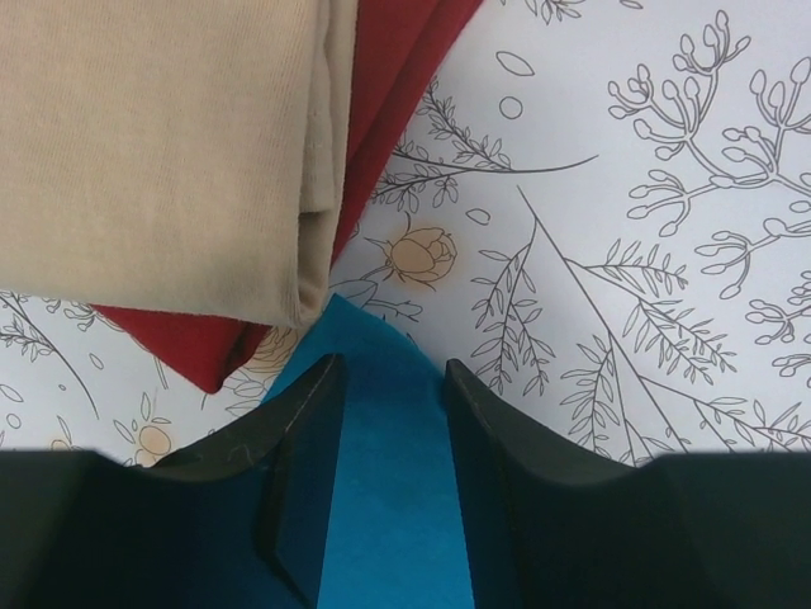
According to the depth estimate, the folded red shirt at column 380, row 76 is 123mm from the camera.
